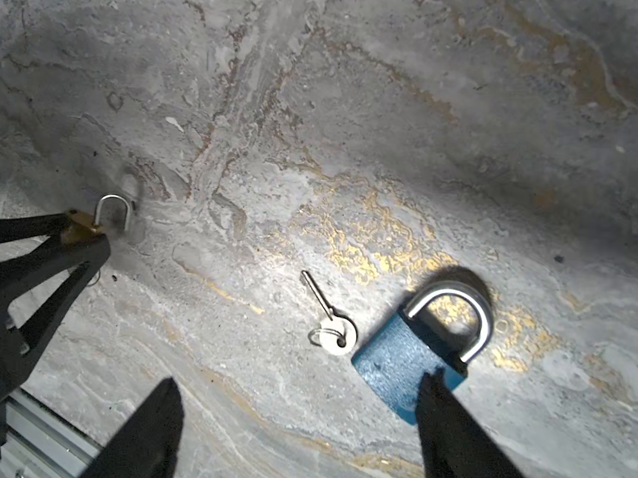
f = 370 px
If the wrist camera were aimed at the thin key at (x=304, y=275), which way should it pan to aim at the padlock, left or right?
Right
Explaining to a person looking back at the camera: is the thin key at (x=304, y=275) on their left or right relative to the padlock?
Right
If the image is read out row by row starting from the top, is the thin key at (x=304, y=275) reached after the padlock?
No
